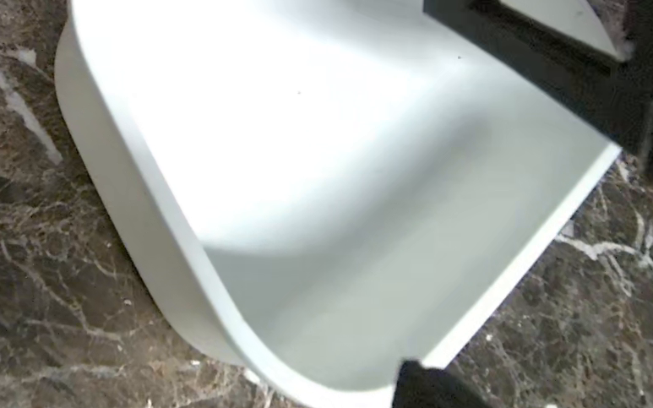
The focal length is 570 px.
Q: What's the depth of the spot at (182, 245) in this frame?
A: 5.9 inches
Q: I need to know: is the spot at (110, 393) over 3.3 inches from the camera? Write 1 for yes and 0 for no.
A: 1
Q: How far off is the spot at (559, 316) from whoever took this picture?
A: 13.8 inches
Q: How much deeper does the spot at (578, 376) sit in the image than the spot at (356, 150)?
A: 2.4 inches
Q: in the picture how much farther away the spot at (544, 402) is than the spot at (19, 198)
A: 5.6 inches
